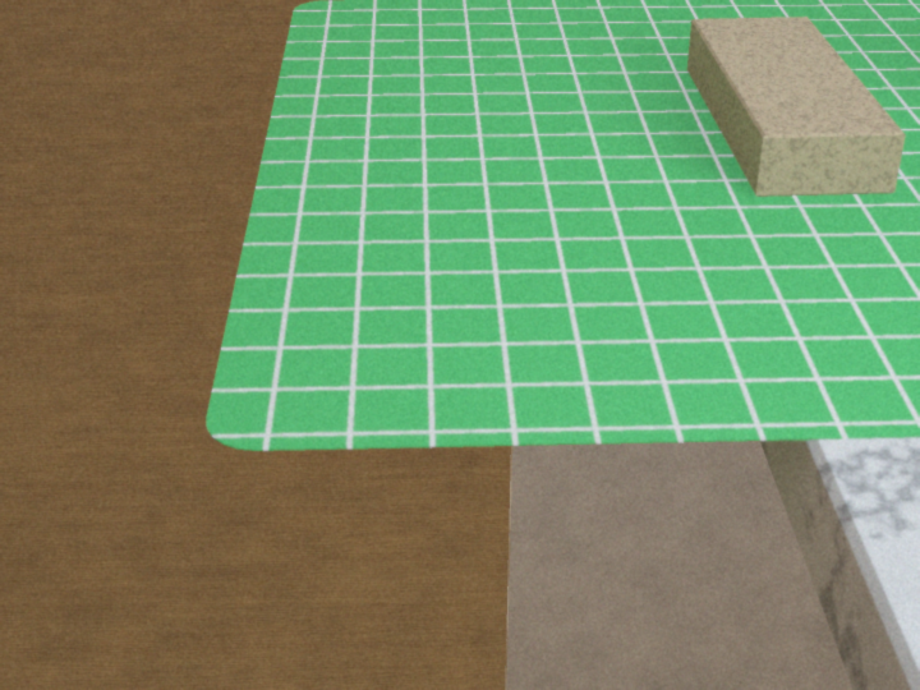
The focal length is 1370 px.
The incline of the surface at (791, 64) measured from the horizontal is 0 degrees.
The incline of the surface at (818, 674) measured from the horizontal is 90 degrees.
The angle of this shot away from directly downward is 58 degrees.
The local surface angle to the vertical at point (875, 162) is 0 degrees.
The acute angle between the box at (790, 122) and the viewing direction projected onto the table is 3 degrees.
